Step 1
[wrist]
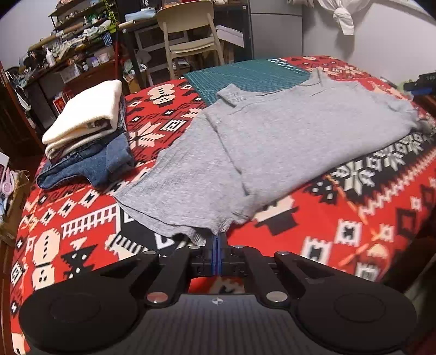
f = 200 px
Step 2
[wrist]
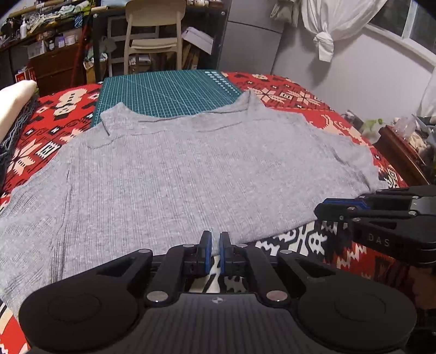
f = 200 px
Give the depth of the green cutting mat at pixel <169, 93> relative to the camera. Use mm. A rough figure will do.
~353 mm
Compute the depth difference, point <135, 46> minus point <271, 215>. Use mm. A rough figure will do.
~742 mm
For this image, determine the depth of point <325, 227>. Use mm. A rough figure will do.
~204 mm
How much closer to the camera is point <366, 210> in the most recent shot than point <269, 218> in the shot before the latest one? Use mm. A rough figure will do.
52 mm
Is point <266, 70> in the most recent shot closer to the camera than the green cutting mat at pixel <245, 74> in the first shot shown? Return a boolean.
false
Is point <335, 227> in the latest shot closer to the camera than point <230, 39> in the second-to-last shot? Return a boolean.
true
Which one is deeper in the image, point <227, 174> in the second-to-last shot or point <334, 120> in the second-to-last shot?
point <334, 120> in the second-to-last shot
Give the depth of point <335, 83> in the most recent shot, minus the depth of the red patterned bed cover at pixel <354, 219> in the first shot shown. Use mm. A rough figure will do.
895 mm
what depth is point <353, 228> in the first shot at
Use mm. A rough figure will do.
~167 mm
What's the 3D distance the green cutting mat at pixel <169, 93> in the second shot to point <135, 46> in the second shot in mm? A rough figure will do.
~996 mm
